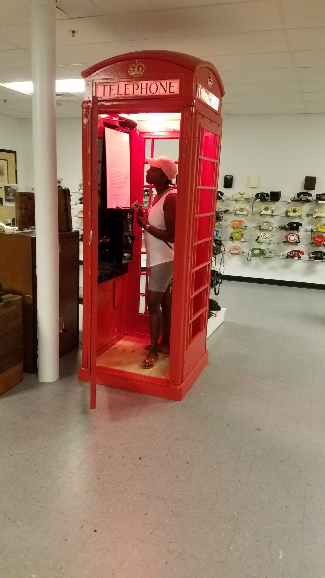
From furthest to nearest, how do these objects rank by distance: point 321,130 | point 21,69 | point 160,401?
point 321,130 > point 21,69 > point 160,401

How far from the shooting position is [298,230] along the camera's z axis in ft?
22.9

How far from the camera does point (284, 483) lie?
2.24 m

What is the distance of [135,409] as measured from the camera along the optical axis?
114 inches

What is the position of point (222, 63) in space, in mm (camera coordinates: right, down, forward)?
(634, -2395, 4250)

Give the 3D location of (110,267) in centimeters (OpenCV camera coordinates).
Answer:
(-46, -19, 359)

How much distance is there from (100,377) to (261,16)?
10.1 feet

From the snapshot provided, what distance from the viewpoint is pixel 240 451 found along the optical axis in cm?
249

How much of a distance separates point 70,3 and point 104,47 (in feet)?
3.52

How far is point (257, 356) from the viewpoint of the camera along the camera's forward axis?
13.1ft

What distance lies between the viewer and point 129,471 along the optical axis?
226cm

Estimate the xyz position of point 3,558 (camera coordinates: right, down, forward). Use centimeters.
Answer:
(-68, 114, 170)

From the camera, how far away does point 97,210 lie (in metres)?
2.56

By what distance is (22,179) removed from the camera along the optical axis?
8859mm

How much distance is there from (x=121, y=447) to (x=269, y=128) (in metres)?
6.16

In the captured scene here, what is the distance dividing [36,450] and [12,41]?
3.77 m

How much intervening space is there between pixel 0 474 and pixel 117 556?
837 millimetres

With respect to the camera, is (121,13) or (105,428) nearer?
(105,428)

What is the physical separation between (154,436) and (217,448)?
0.41m

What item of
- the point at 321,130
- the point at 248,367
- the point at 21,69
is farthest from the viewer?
the point at 321,130

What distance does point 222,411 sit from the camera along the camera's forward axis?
2.93m

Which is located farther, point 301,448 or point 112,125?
point 112,125

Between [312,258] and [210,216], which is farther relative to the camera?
[312,258]
